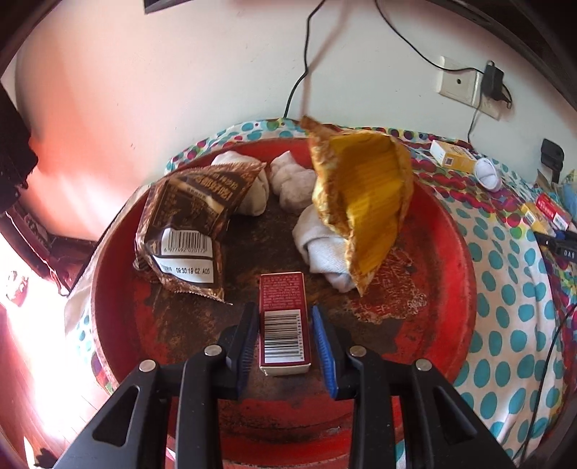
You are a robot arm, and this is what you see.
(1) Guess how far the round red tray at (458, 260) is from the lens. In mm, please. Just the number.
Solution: 138
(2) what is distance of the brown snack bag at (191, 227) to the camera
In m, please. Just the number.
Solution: 0.145
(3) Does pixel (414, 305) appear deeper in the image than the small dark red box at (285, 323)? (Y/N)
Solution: Y
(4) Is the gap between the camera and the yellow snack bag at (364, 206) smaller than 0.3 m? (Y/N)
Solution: Y
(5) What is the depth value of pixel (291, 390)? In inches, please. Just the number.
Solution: 4.8
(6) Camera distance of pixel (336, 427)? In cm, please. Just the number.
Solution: 10.3
